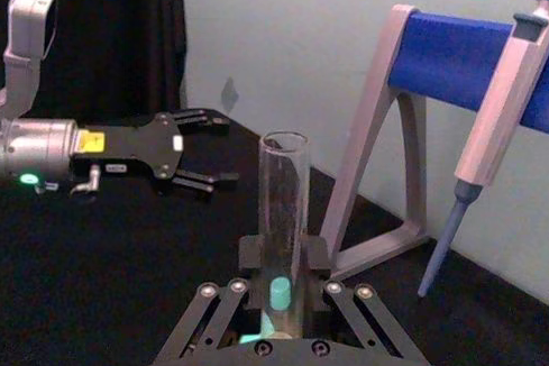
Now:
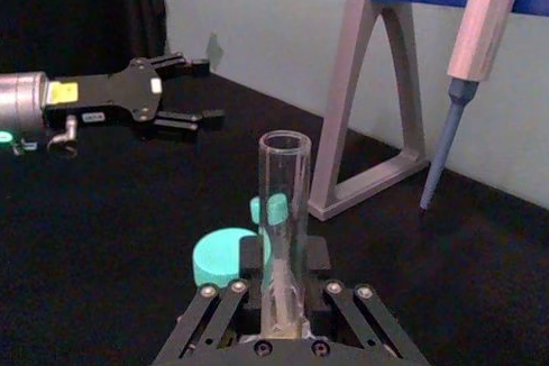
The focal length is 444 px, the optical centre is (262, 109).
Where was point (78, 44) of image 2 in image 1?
[98, 73]
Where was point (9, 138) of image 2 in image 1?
[35, 181]
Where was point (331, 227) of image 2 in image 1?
hidden
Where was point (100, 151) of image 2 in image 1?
[112, 188]
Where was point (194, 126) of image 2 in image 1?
[210, 188]
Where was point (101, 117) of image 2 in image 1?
[123, 168]
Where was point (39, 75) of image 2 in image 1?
[71, 124]
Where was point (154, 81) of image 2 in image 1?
[176, 138]
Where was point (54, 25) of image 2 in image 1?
[79, 53]
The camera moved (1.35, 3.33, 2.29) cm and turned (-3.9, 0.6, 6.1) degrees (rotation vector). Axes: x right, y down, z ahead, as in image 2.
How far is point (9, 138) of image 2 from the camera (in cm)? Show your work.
In image 1: (35, 181)
Lens distortion: small
Corrected for the turn = (35, 181) rotated by (3.9, -0.6, -6.1) degrees = (39, 174)
Disparity in y = 174 − 138 = 36 px
Pixels from centre = 174 − 109 = 65 px
Depth = (focal length × move down − pixels from centre × move ahead) ÷ disparity = (444 × 3.33 − 65 × 2.29) ÷ 36 = (1478.52 − 148.85) ÷ 36 = 1329.67 ÷ 36 = 36.9 cm
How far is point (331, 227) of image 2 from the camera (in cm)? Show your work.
In image 1: hidden, so can't triangulate
Depth by eye ≈ 41.5 cm
